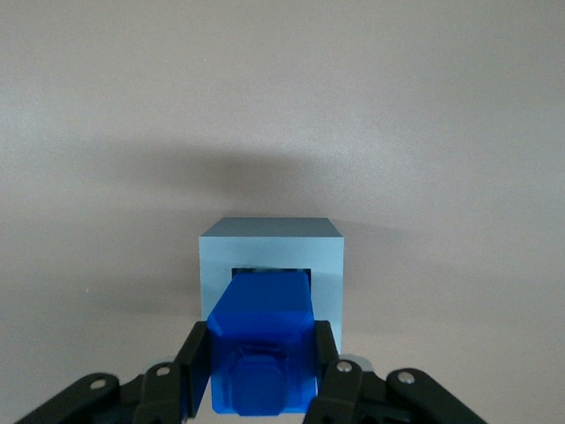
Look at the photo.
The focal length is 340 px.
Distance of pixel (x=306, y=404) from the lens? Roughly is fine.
The z-distance from the camera to pixel (x=306, y=404) is 0.14 m.
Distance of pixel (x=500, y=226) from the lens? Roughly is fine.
The z-distance from the camera to pixel (x=500, y=226) is 0.29 m.
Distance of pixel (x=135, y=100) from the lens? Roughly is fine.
The z-distance from the camera to pixel (x=135, y=100) is 0.28 m.
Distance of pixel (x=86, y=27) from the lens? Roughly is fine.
The z-distance from the camera to pixel (x=86, y=27) is 0.27 m.
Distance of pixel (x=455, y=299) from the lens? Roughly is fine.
The z-distance from the camera to pixel (x=455, y=299) is 0.29 m.
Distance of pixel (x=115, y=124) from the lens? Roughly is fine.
The z-distance from the camera to pixel (x=115, y=124) is 0.28 m.
